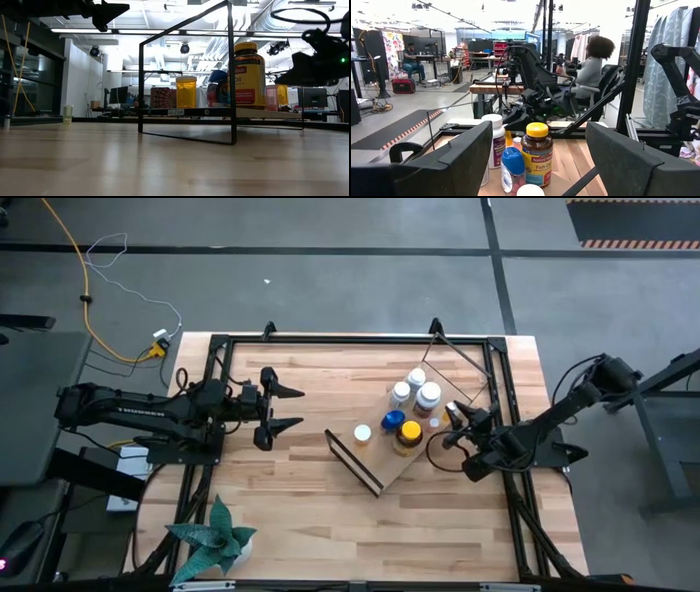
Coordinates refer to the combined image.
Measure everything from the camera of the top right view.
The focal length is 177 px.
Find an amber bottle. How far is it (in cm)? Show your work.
Position in the image: (536, 154)
Endpoints: (523, 155), (552, 155)
Size in pixels = 552 - 523 = 29 px
Actual size ≈ 6.4 cm
Distance from the camera = focal length * actual size / size in pixels = 177 * 6.4 / 29 = 39.1 cm
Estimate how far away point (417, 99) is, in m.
3.970
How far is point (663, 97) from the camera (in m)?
2.534
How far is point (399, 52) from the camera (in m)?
4.760
